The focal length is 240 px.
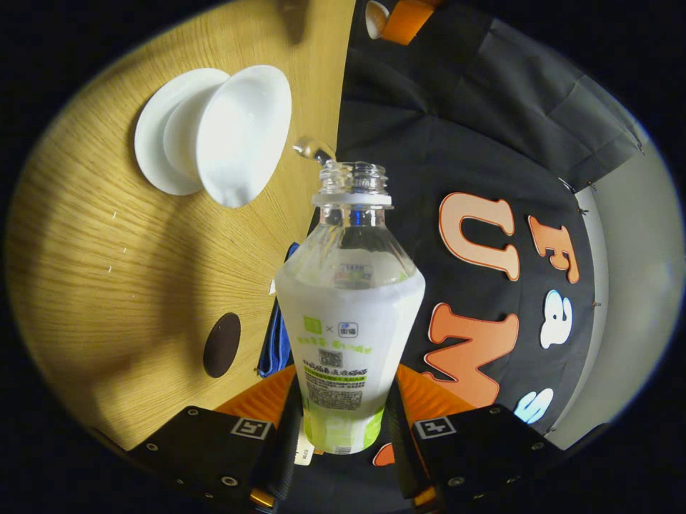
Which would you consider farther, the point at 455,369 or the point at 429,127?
the point at 429,127

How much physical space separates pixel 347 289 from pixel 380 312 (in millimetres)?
14

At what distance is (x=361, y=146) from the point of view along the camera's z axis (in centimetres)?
63.0

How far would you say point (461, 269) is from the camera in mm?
570

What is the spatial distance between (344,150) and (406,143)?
0.683 ft

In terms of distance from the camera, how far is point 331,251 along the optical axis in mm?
80

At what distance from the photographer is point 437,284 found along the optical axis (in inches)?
21.89

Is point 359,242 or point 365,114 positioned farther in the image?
point 365,114

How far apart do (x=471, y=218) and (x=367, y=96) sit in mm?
607

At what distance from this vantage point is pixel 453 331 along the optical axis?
508 mm

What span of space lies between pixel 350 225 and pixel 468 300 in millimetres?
587

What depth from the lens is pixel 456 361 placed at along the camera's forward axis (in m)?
0.478

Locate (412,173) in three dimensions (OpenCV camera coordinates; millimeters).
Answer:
(209, -285, 627)

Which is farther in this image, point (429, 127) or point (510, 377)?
point (429, 127)

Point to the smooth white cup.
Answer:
(240,132)

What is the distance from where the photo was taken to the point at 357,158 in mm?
628

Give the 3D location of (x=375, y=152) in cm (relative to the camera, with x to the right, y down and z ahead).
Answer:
(9.9, -36.3, 62.8)

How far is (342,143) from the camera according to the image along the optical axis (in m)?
0.631
